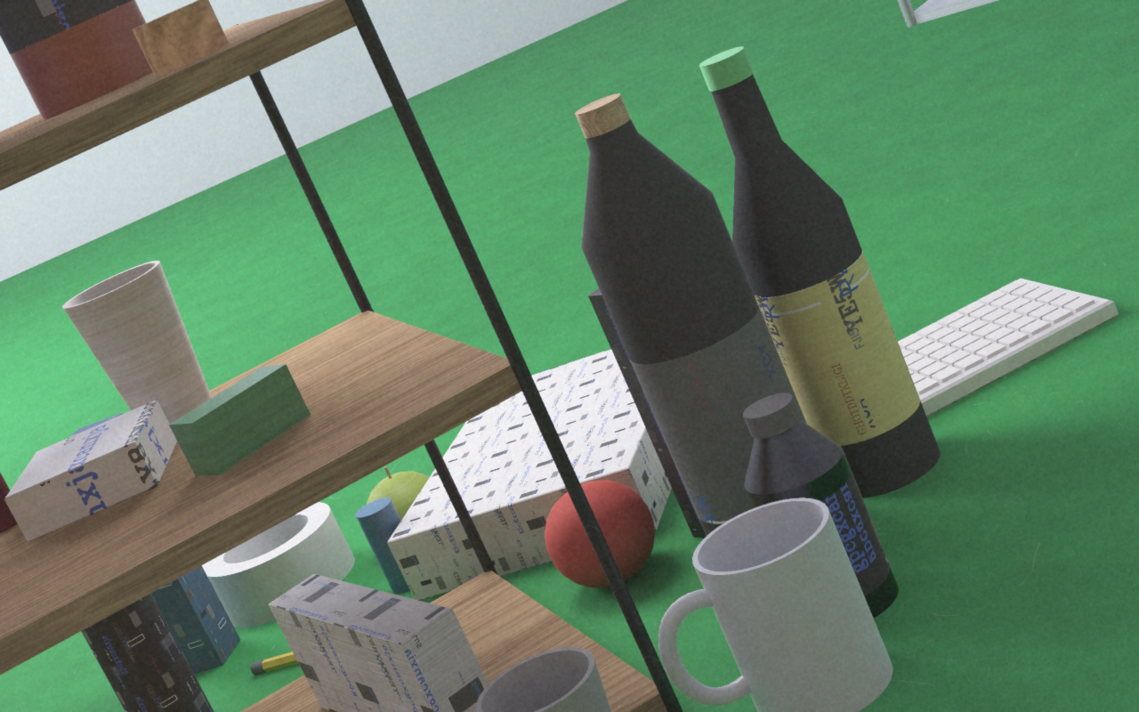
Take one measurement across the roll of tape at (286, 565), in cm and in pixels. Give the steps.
Real span ≈ 11.0 cm
Endpoints: (220, 602), (343, 535)
Span in pixels = √((343 − 220)² + (602 − 535)²) = 140 px
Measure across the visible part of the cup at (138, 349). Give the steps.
Real span ≈ 5.6 cm
Endpoints: (104, 370), (182, 324)
Span in pixels = √((182 − 104)² + (370 − 324)²) = 91 px
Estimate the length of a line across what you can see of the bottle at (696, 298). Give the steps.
Real span ≈ 8.6 cm
Endpoints: (617, 332), (746, 277)
Span in pixels = √((746 − 617)² + (332 − 277)²) = 140 px
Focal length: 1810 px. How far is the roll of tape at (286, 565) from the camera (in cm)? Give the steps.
Distance from the camera = focal length × real span ÷ span in pixels = 1810 × 11.0 ÷ 140 = 142.2 cm
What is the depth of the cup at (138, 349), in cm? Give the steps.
Distance from the camera = focal length × real span ÷ span in pixels = 1810 × 5.6 ÷ 91 = 111.4 cm
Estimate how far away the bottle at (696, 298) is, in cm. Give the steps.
Distance from the camera = focal length × real span ÷ span in pixels = 1810 × 8.6 ÷ 140 = 111.2 cm
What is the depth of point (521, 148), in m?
3.100
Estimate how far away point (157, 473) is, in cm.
104.1
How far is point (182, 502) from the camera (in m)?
0.978
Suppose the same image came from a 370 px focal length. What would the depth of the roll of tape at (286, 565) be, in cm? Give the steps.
Distance from the camera = focal length × real span ÷ span in pixels = 370 × 11.0 ÷ 140 = 29.1 cm
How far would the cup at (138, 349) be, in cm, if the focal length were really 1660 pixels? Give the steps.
Distance from the camera = focal length × real span ÷ span in pixels = 1660 × 5.6 ÷ 91 = 102.2 cm
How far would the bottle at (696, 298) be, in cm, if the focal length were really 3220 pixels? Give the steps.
Distance from the camera = focal length × real span ÷ span in pixels = 3220 × 8.6 ÷ 140 = 197.8 cm
